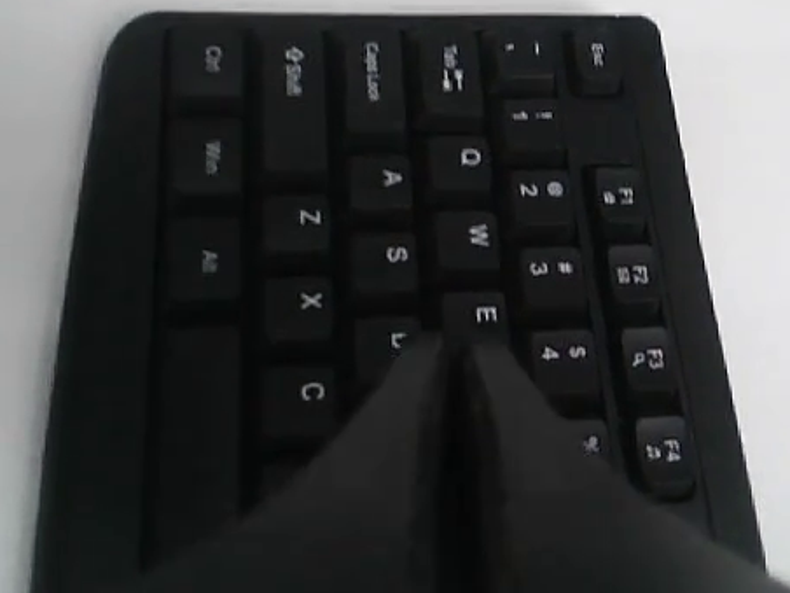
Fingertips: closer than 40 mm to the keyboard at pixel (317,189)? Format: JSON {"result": false}
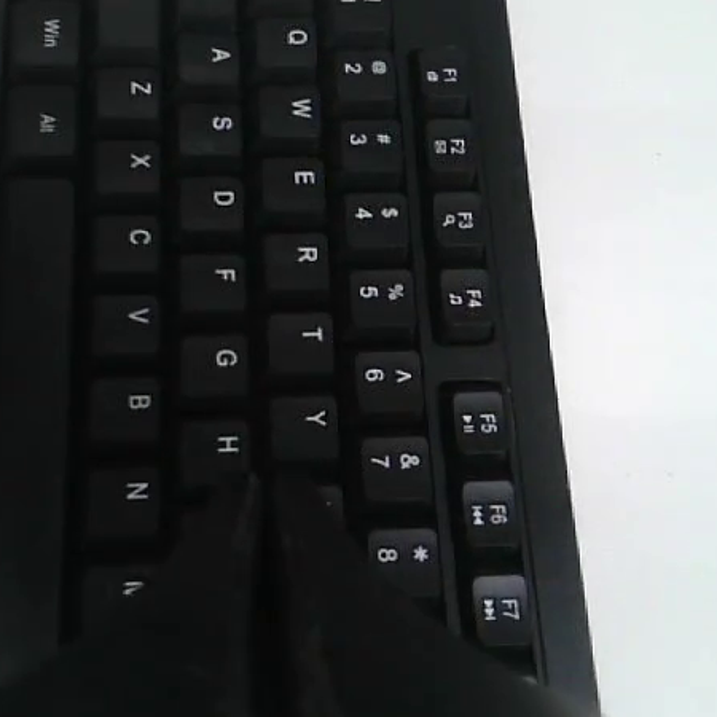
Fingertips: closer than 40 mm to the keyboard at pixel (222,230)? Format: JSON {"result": false}
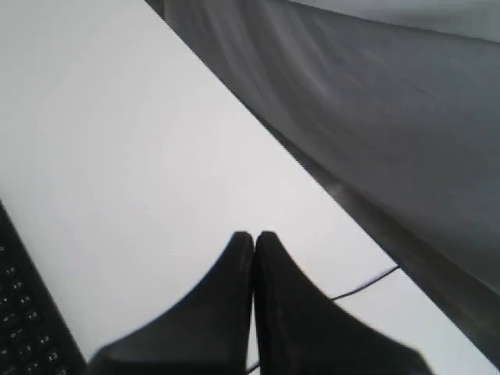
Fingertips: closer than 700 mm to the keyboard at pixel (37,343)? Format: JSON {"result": true}
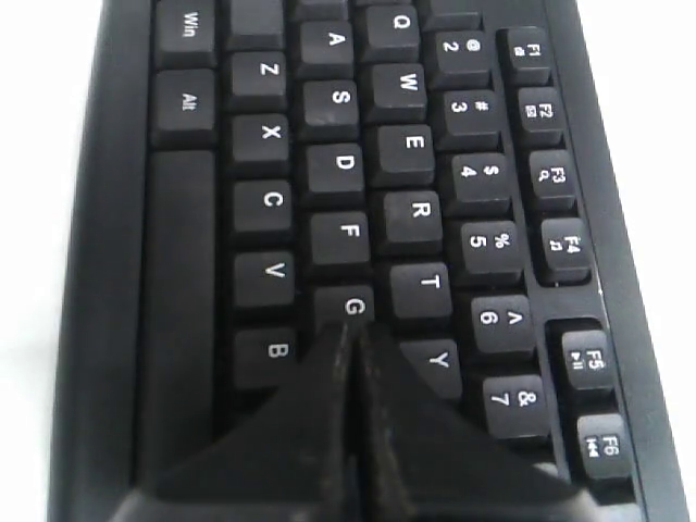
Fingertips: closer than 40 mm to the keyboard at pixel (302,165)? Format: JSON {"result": false}
